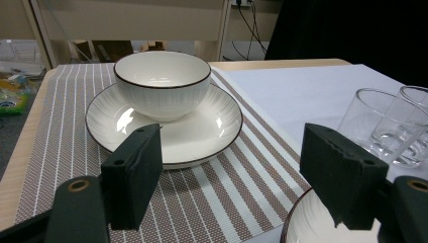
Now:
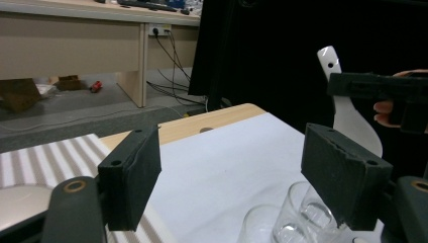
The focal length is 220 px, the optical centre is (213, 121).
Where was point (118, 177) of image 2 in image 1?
on the gripper
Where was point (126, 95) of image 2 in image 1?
hidden
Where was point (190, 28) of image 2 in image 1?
[272, 1]
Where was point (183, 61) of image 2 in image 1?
[261, 34]
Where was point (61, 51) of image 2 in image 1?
[156, 17]
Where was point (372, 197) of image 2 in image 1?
on the gripper
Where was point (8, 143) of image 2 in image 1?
hidden
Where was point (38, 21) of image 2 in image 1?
out of view
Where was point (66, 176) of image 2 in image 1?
[185, 74]
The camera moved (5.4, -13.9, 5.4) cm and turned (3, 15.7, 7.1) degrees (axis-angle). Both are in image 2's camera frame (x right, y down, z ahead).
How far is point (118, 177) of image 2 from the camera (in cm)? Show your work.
Same point in image 1: it moves with the camera, so can't triangulate
Depth ~ 6.5 cm
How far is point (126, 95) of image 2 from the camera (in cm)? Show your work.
Same point in image 1: hidden, so can't triangulate
Depth ~ 200.2 cm
